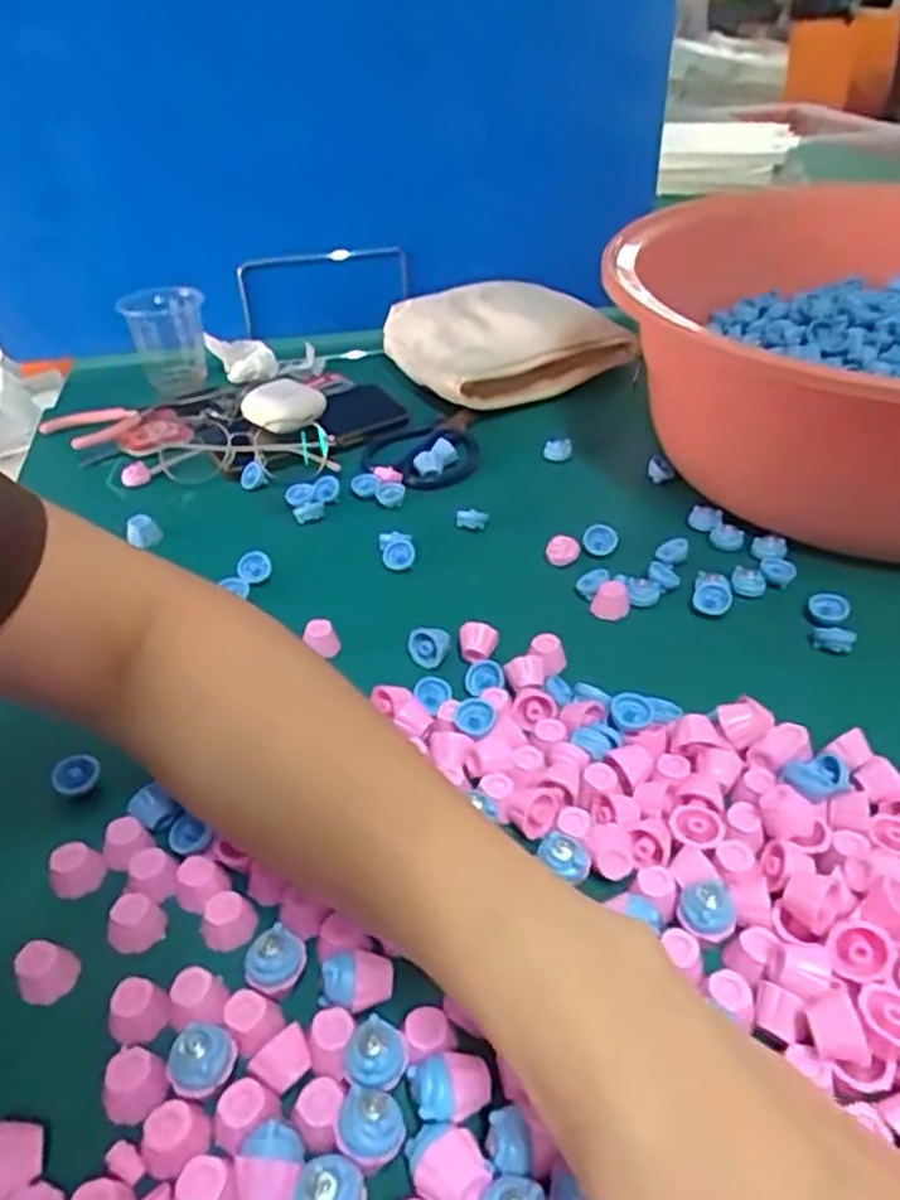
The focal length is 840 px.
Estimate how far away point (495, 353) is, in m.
0.652
